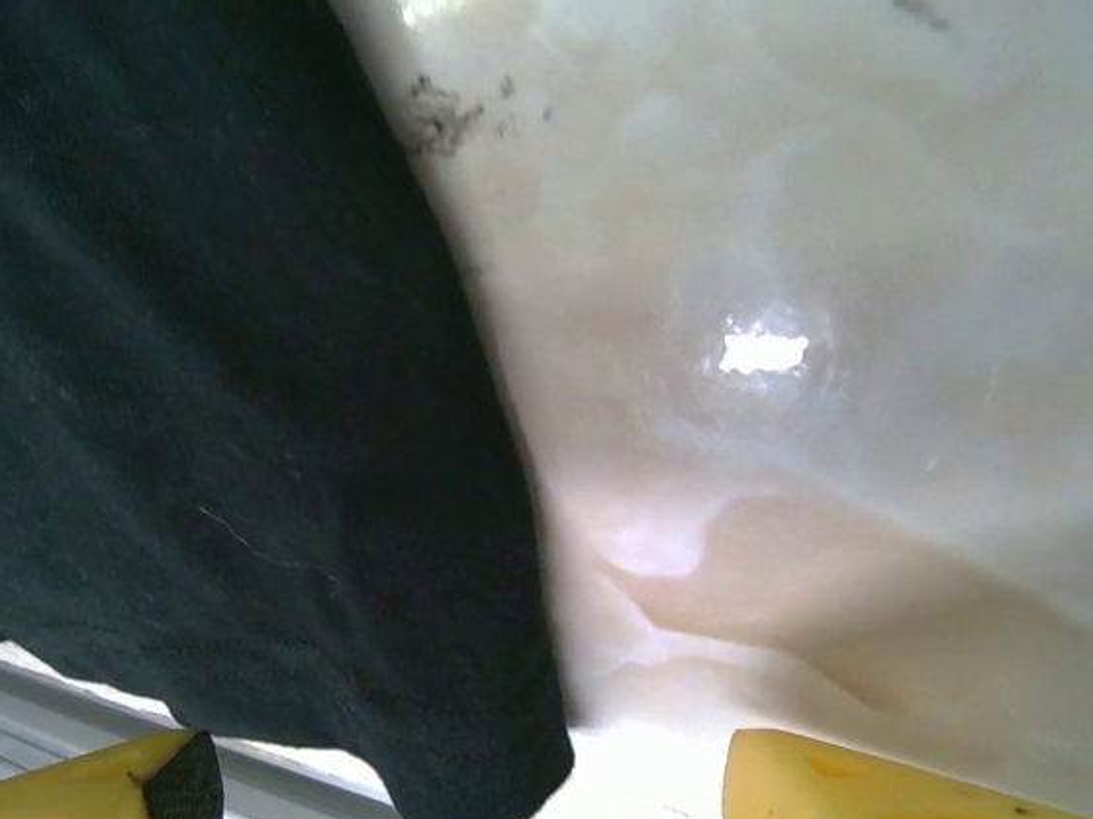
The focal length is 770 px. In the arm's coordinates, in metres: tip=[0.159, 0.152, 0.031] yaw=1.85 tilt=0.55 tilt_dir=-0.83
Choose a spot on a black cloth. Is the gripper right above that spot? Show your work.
Black cloth: pixel (177, 439)
Spot straight below the gripper: (523, 679)
Error right in the picture ≈ -0.053 m
Error up in the picture ≈ 0.023 m
Picture right, in the arm's axes = (cos(yaw), sin(yaw)) = (cos(1.85), sin(1.85)) = (-0.276, 0.961)
Picture up, in the arm's axes = (-sin(yaw), cos(yaw)) = (-0.961, -0.276)
Move = error right × picture right + error up × picture up = -0.053 × (-0.276, 0.961) + 0.023 × (-0.961, -0.276) = (-0.007, -0.057) m
New position = tip + move = (0.159, 0.152) + (-0.007, -0.057) = (0.152, 0.095) m
Distance to move = √((-0.007)² + (-0.057)²) = 0.057 m
Lined up (within 0.02 m)? 0.057 ≥ 0.02, so no
